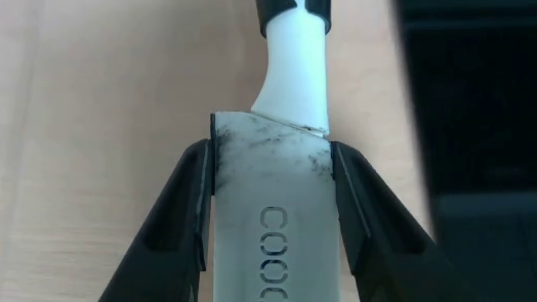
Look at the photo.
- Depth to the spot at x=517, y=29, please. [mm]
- Estimated at 202 mm.
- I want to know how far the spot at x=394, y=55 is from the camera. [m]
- 0.199 m from the camera.
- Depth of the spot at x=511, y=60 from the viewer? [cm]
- About 19.8 cm from the camera.
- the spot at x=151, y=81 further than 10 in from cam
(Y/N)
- N
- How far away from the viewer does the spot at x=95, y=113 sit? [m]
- Maybe 0.181 m.
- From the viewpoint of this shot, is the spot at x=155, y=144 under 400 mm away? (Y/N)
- Y
